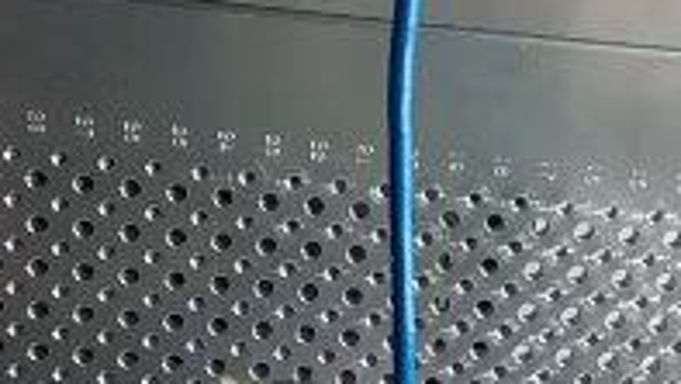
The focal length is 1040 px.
The 3D distance between pixel column 12, row 50 and pixel column 29, row 247 comes to 3.3 inches.
The distance between the lens and pixel column 157, row 330 is 18.7 inches.
The distance between the lens and pixel column 29, row 247 is 18.5 inches.
